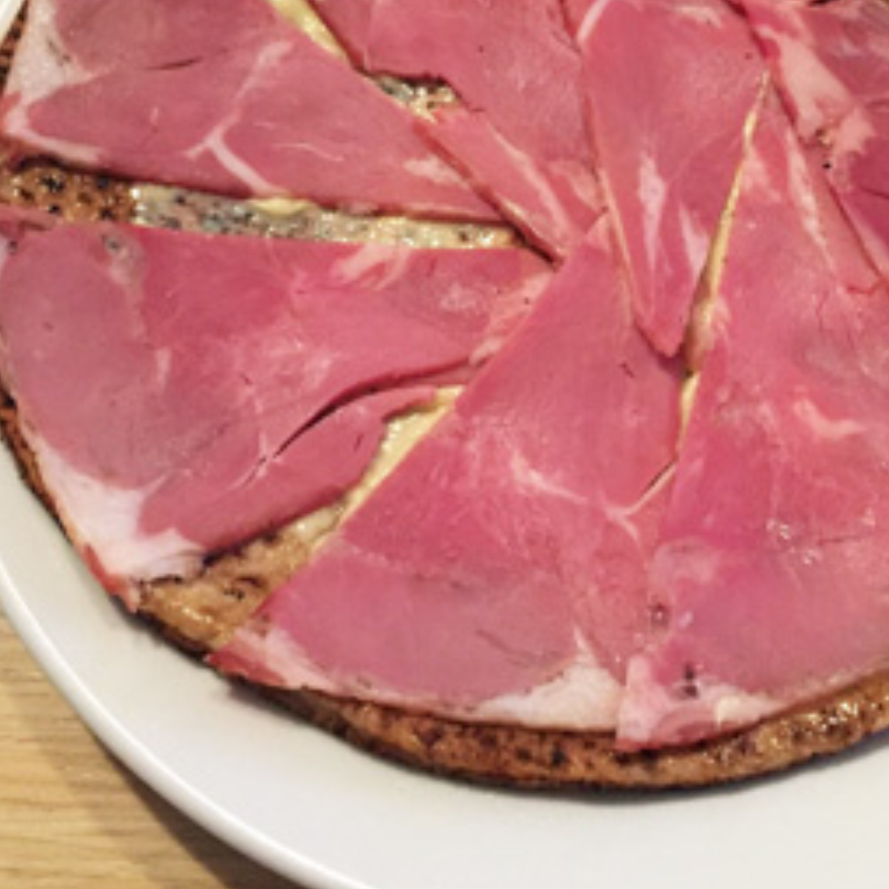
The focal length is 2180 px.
(1) Depth reading at the pink meat slice seen at (820, 481)? Round it.
Solution: 31 cm
(2) camera to point (36, 323) distance pls
Round it.
Solution: 32 cm
(3) How far is the round rye flatbread from me, looking through this camera? Round it.
Solution: 31 cm
(4) what is distance of point (481, 691) to the camera
Round it.
Solution: 30 cm
(5) Need depth of point (54, 502) from the camera. Round it.
Solution: 31 cm
(6) Is the camera more than 54 cm away from point (134, 145)?
Solution: no
(7) What's the distance between the round rye flatbread seen at (271, 558) and the pink meat slice seen at (820, 481)? Round it.
Solution: 8 cm
